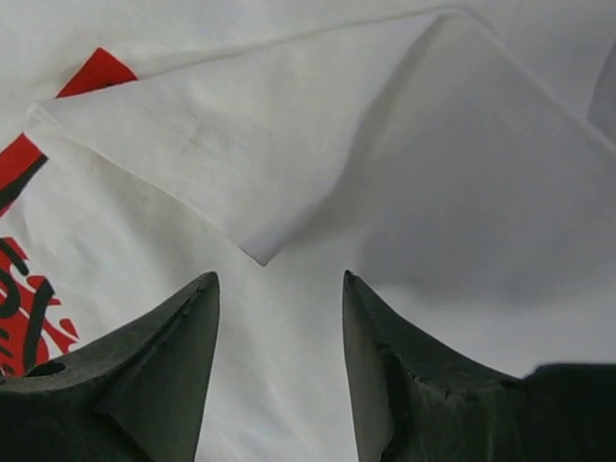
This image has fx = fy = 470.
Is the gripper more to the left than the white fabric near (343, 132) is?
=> yes
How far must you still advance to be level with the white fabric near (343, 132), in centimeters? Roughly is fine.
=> 3 centimeters
